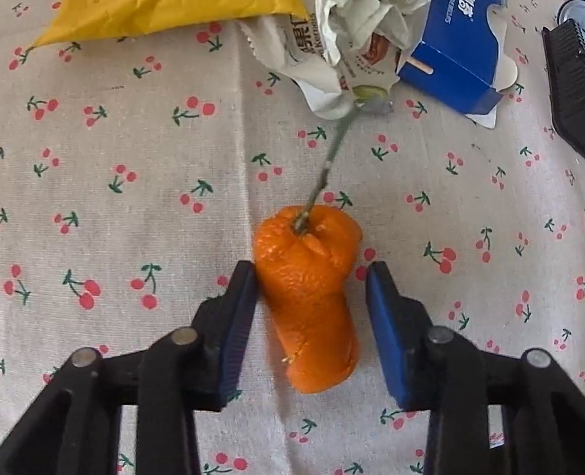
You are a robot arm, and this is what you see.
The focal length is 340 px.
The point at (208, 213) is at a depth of 5 inches.
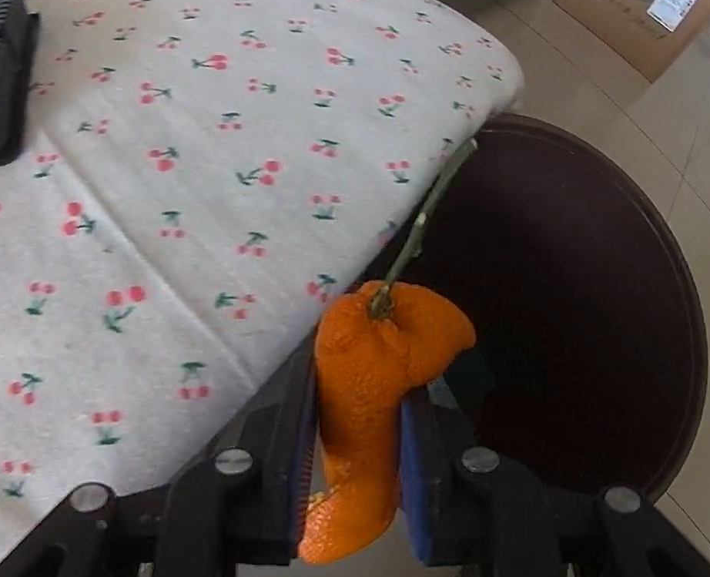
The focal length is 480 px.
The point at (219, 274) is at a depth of 6 inches.
